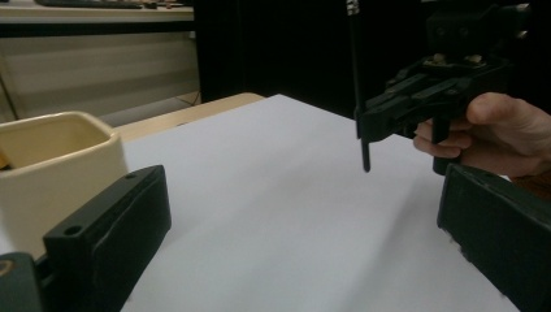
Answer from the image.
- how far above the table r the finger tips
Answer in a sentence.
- The tips are 15.8 centimetres up.
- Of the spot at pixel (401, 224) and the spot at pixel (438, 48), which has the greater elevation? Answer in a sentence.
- The spot at pixel (438, 48) is higher.
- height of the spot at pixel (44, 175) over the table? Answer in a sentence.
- It's 10.5 centimetres up.
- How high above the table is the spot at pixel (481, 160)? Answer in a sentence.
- It's 10.3 centimetres up.
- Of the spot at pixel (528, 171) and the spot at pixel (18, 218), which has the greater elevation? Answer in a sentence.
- The spot at pixel (528, 171) is higher.
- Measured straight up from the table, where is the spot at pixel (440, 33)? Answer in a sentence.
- It's 20.2 centimetres up.
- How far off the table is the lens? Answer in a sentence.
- It's 22.2 centimetres up.
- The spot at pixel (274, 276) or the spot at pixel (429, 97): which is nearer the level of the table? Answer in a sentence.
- It's the spot at pixel (274, 276).
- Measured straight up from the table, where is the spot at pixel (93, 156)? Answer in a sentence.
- Its height is 10.7 centimetres.
